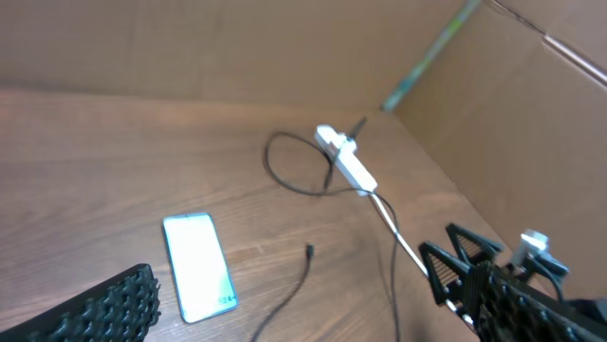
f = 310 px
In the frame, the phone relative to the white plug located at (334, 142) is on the left.
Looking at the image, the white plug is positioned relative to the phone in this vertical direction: up.
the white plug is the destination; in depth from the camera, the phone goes farther
